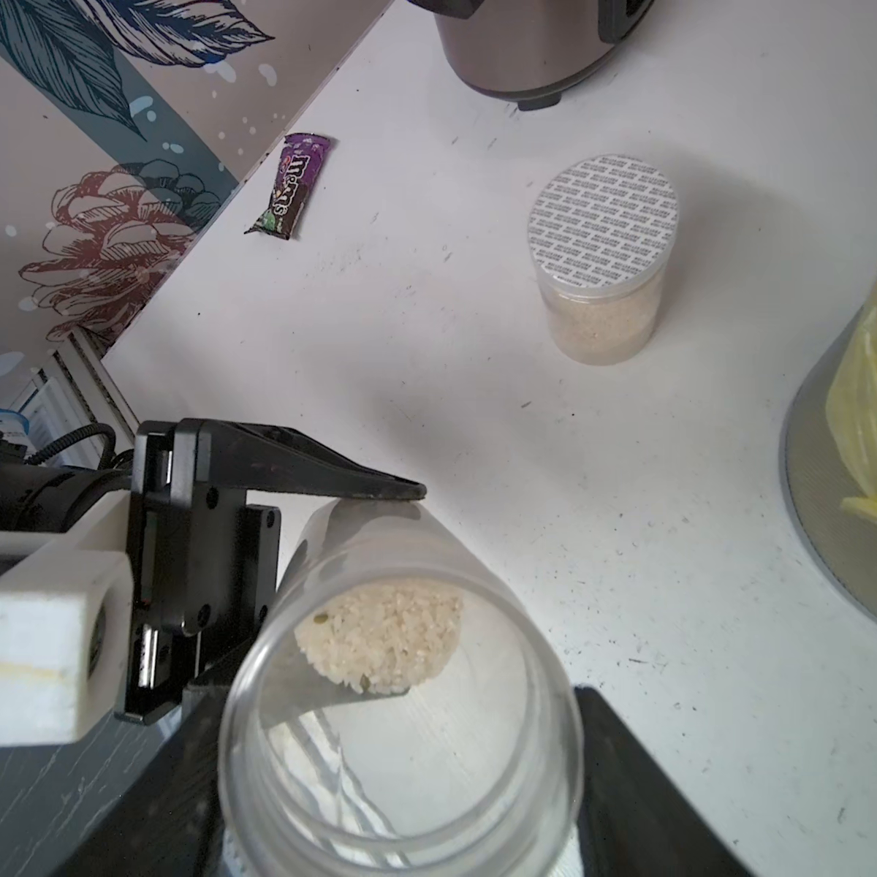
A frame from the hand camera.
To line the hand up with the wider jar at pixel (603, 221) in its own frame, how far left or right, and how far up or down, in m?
0.116 meters right, then 0.062 meters up
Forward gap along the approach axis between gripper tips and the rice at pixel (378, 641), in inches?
about 2.1 inches
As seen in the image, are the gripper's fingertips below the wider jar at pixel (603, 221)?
yes
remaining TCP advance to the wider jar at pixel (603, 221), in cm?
about 25.1 centimeters
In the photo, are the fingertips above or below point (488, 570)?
below
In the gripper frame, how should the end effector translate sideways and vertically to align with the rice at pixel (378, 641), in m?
0.009 meters left, then 0.042 meters down
